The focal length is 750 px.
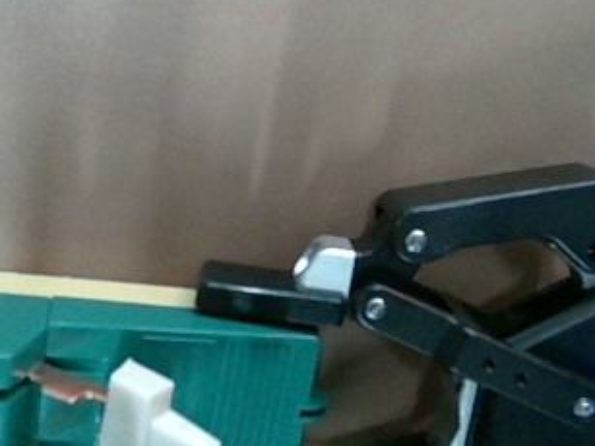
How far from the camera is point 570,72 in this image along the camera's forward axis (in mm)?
221

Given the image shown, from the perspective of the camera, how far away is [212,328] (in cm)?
17.8

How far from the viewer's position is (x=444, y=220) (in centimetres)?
18.3

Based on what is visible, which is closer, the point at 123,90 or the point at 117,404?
the point at 117,404

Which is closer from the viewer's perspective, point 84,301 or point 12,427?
point 12,427

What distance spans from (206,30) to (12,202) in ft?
0.216

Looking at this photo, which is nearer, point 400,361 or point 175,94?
point 175,94

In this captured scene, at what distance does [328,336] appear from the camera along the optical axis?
22.2cm

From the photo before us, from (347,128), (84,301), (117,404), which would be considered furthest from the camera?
(347,128)

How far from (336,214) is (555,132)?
0.225 feet

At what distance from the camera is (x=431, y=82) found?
0.210 metres

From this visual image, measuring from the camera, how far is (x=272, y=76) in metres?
0.197

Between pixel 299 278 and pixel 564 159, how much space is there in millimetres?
92

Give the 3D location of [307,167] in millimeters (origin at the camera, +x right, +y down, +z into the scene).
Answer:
(2, -15, 206)

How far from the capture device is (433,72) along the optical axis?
0.209 m

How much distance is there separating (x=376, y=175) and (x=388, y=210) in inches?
0.96

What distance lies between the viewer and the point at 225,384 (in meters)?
0.181

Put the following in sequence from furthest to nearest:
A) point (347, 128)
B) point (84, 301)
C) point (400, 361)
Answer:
point (400, 361) > point (347, 128) > point (84, 301)

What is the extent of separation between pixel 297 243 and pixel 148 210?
0.140 ft

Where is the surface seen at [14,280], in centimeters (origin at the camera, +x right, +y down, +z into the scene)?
(-7.1, 1.4, 18.3)

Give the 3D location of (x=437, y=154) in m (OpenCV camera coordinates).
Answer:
(0.039, -0.019, 0.216)

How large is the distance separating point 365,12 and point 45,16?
81 millimetres

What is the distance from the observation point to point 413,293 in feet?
0.620
